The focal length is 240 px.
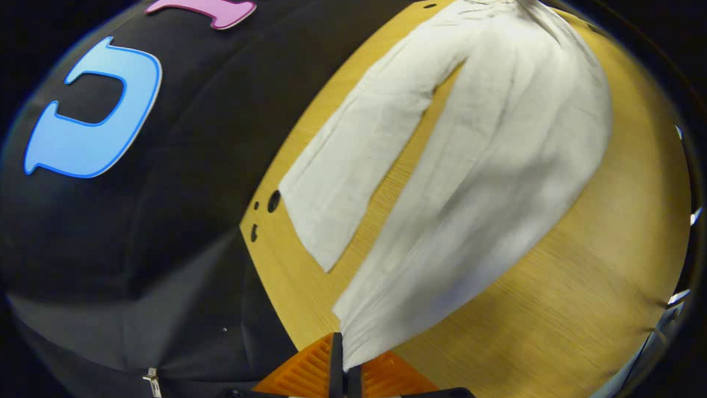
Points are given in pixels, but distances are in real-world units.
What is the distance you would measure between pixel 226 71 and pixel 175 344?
2.283 ft

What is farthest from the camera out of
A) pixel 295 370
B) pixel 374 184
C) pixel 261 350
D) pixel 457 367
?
pixel 261 350

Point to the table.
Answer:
(585,307)

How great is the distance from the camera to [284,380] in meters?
0.07

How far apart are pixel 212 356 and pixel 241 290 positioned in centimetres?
22.9

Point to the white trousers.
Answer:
[480,181]

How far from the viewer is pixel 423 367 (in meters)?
0.16

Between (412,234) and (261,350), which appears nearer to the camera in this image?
(412,234)

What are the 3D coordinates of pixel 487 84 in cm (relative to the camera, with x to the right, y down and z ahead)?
(17.7, -18.1, 24.7)

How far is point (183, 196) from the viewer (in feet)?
1.39

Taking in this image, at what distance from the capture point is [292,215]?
409mm

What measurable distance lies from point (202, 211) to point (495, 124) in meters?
0.59

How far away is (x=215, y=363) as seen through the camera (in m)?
0.37

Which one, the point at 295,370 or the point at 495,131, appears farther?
the point at 495,131

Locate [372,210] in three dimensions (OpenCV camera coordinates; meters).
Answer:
(0.024, 0.015, 0.290)

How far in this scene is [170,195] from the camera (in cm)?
39.6

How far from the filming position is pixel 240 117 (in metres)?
0.45

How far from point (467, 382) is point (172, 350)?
1.985ft

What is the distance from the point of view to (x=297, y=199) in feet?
1.36
